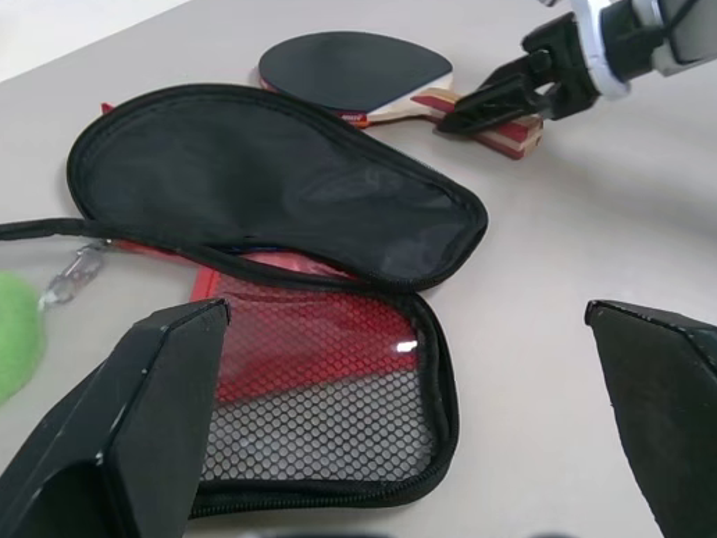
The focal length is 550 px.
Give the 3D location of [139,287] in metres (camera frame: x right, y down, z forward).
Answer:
(-0.113, 0.009, 0.284)

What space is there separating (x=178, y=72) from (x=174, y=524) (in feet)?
1.477

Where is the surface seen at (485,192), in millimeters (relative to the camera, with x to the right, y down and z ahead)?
(83, -50, 357)

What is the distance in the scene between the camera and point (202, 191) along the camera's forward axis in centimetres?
33.5

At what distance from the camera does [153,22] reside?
1.776ft

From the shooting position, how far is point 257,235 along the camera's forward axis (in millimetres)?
300

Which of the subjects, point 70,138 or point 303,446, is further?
point 70,138

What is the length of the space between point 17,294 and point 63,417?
0.789ft

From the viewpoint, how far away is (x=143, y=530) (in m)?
0.065

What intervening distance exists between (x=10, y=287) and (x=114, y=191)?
8.9 centimetres

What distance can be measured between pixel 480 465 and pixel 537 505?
0.026 metres

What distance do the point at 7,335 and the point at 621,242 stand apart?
1.076ft

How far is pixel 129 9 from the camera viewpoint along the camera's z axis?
56.7 cm

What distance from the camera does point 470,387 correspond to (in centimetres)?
24.8

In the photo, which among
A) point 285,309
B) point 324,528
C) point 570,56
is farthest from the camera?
point 570,56

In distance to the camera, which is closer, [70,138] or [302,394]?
[302,394]

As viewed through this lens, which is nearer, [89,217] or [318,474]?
[318,474]

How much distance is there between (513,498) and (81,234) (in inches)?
9.93

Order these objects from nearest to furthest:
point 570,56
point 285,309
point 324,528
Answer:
point 324,528, point 285,309, point 570,56

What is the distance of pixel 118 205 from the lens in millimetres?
323

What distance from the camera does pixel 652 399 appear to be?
81 mm

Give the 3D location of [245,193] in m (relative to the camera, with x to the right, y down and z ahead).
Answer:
(-0.069, -0.046, 0.336)

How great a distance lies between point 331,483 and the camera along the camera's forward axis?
206 mm
